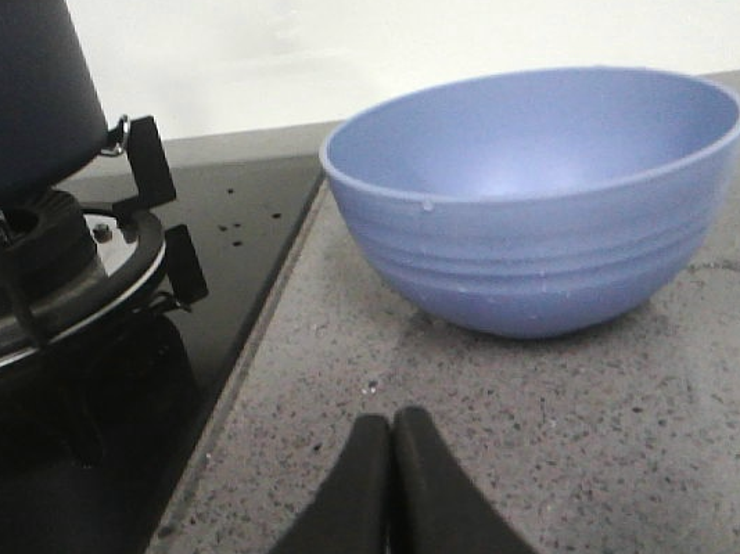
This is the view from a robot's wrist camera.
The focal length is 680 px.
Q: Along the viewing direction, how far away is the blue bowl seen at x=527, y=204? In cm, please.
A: 18.6 cm
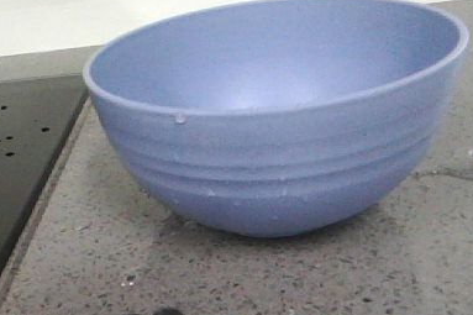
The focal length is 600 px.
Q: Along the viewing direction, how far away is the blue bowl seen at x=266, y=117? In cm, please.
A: 18.5 cm
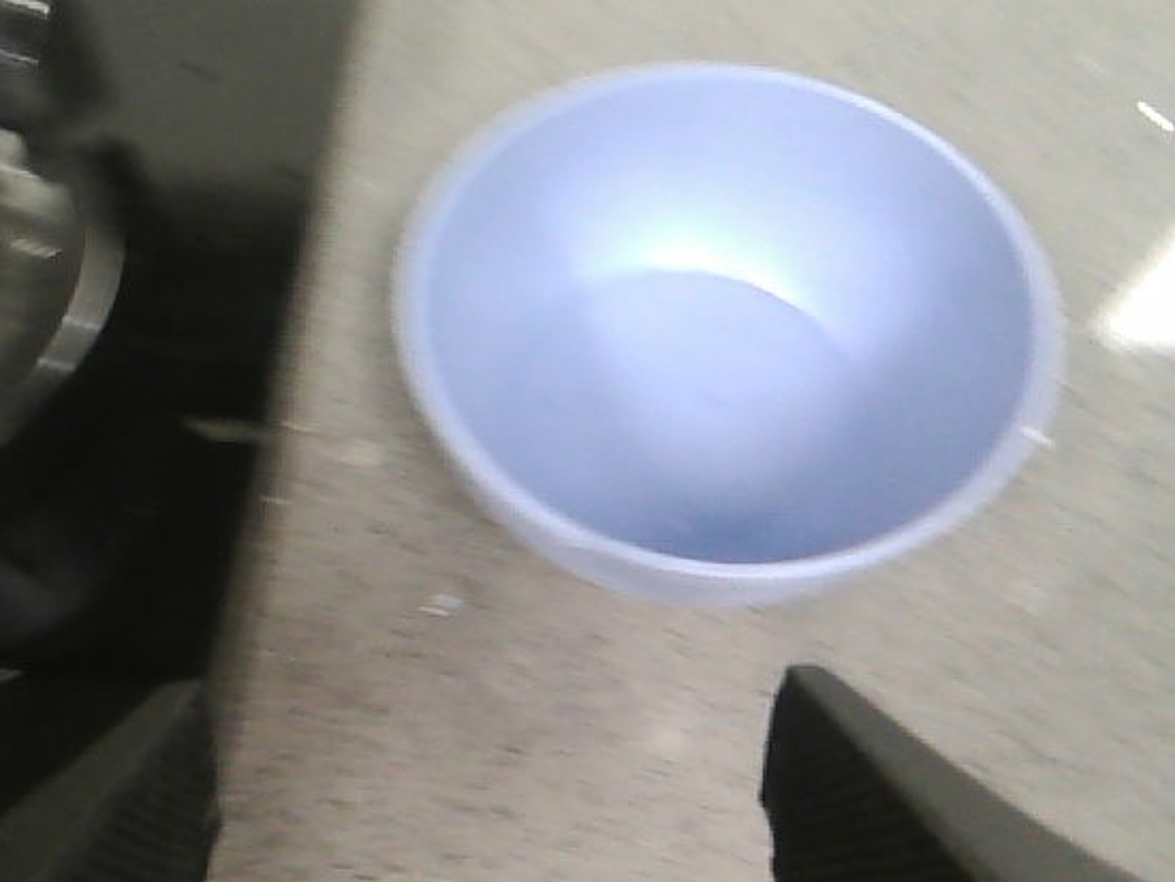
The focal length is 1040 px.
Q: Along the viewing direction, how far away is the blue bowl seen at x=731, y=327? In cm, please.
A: 31.8 cm
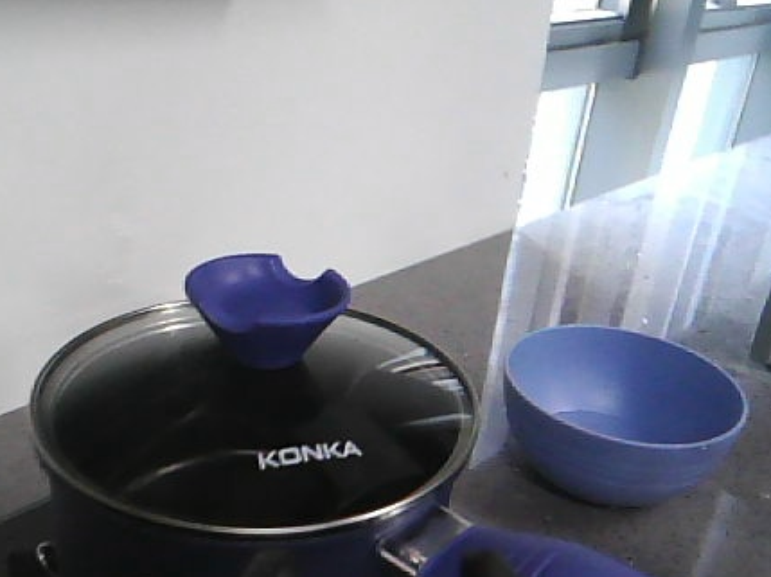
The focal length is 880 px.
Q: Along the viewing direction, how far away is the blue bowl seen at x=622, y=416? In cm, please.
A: 60.9 cm
